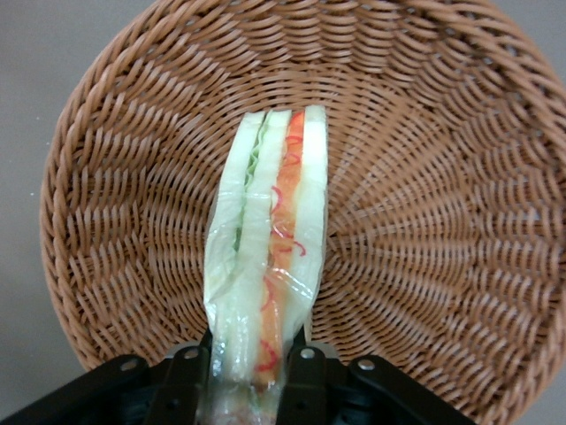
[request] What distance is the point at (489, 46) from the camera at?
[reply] The camera is 15.6 centimetres from the point at (489, 46).
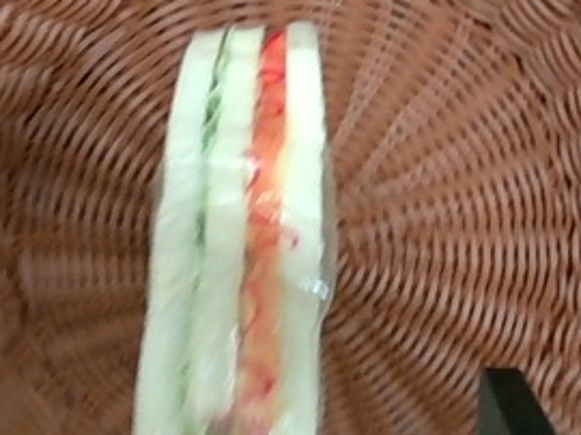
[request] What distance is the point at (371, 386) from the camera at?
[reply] The camera is 34.2 centimetres from the point at (371, 386).
